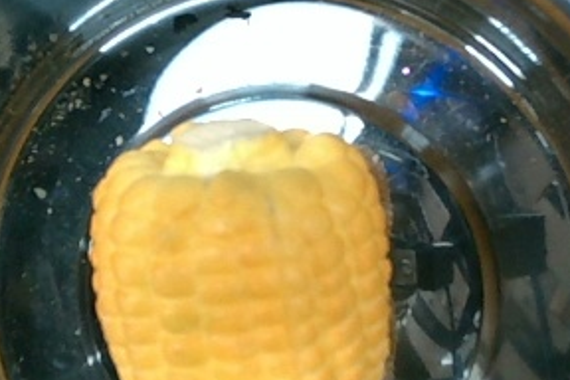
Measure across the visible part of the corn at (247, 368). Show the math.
Actual size ≈ 4.3 cm
Edge pixels: (120, 374), (385, 363)
Size in pixels = √((385 − 120)² + (374 − 363)²) = 265 px
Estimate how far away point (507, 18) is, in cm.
16.2
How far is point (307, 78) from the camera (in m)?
0.224
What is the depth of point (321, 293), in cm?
11.5
